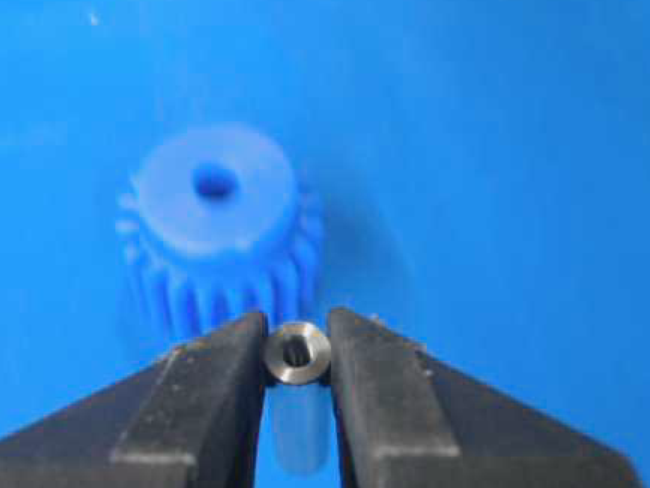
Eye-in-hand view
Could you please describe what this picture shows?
A dark gripper holds a small metal cylinder with a hole in its end, above a blue surface with a blue toothed gear on it.
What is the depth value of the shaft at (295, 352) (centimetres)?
15.9
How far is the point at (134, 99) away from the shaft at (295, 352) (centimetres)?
23.6
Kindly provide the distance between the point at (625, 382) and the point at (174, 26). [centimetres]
22.2
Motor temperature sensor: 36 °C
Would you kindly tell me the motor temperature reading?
The motor temperature reading is 36 °C.
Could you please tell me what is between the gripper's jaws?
A small silvery metal cylinder is between the jaws.
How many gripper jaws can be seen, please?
Two jaws
